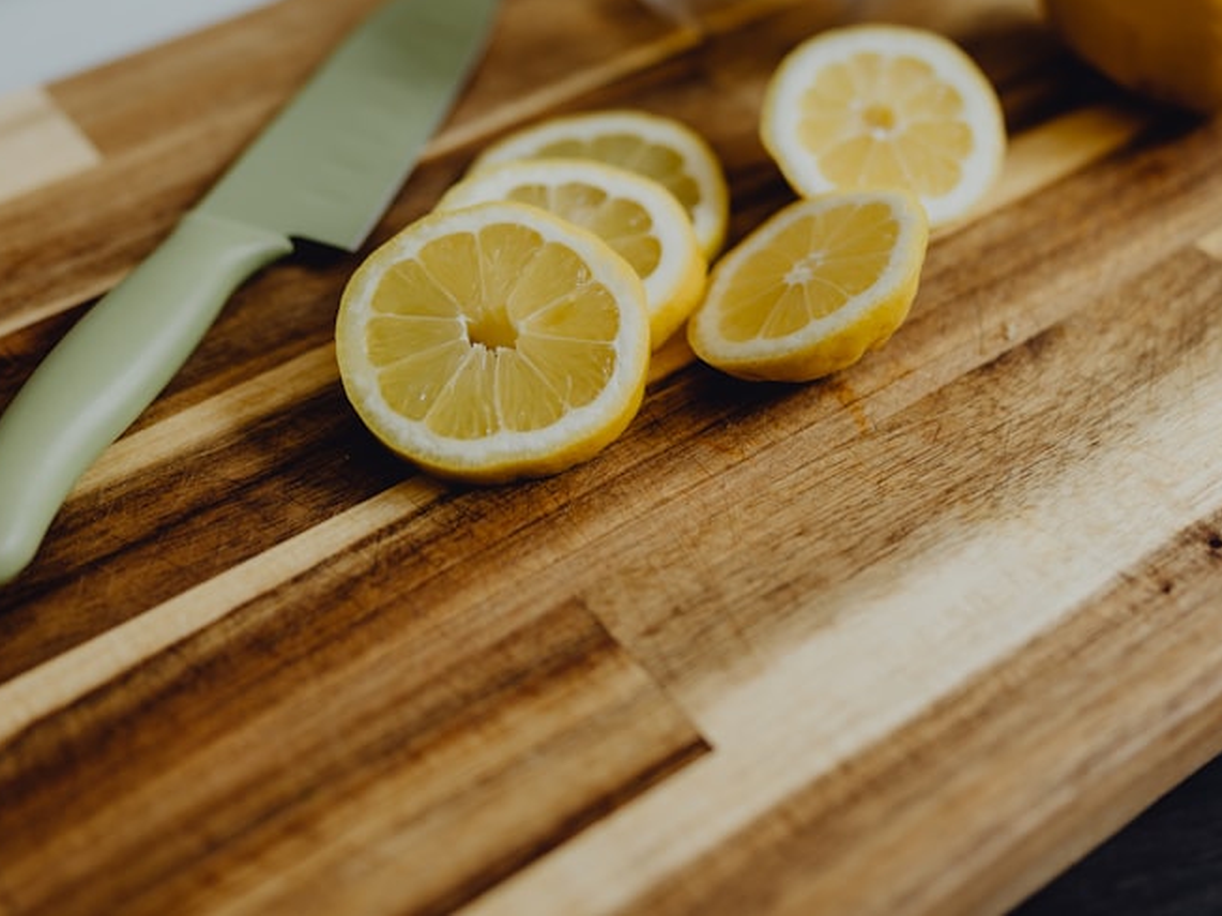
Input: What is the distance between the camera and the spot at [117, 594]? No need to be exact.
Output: 47 centimetres
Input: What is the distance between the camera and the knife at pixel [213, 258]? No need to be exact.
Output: 52 centimetres
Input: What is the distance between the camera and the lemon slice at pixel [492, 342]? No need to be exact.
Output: 49 centimetres
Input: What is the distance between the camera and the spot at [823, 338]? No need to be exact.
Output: 49 centimetres
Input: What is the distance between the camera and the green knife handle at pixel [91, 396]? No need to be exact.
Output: 49 centimetres
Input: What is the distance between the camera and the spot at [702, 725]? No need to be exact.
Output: 45 centimetres
